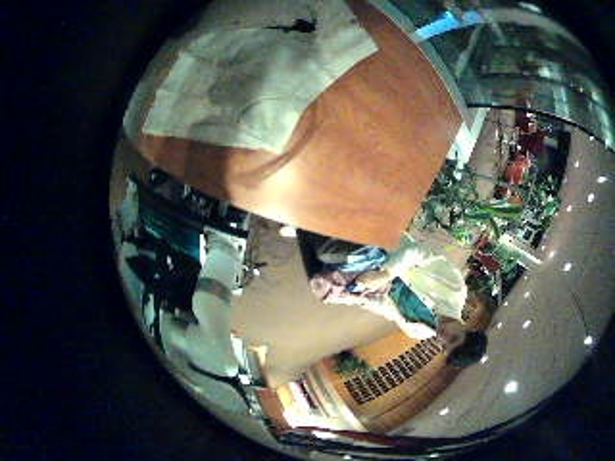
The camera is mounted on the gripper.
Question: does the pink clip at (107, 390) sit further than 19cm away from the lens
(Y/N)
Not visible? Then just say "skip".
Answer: skip

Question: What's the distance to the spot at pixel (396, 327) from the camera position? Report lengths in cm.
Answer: 345.1cm

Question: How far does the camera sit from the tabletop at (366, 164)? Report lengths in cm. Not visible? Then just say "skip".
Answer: 34.8cm

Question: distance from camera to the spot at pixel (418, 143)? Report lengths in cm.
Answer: 40.1cm

